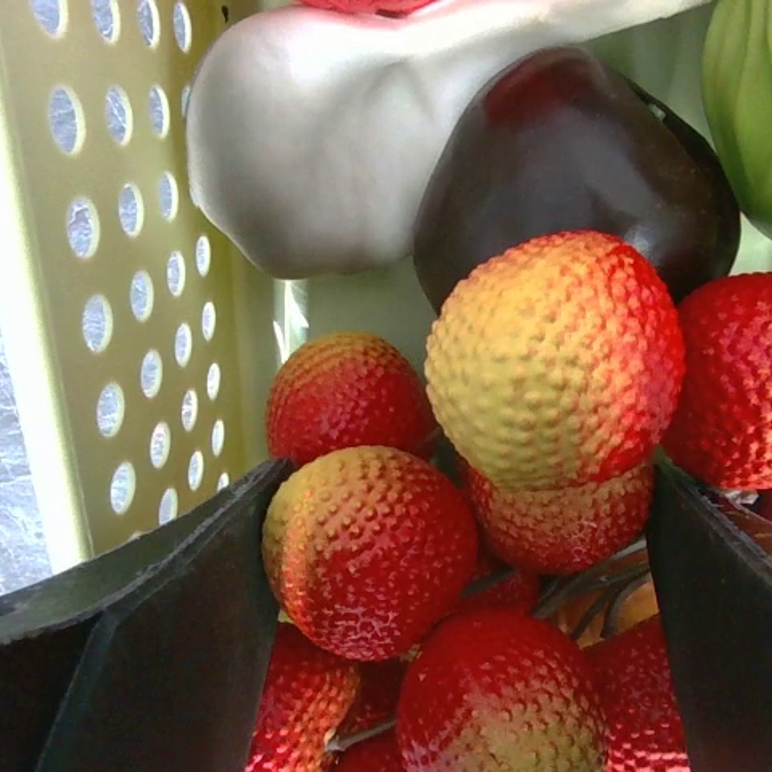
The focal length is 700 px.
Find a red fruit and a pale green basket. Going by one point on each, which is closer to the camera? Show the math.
Red fruit: pixel (499, 708), depth ≈ 10.5 cm
Pale green basket: pixel (153, 330), depth ≈ 12.8 cm
Compare the depths: 10.5 < 12.8
Answer: red fruit
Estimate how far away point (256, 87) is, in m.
0.129
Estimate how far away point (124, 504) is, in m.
0.123
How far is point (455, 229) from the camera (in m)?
0.126
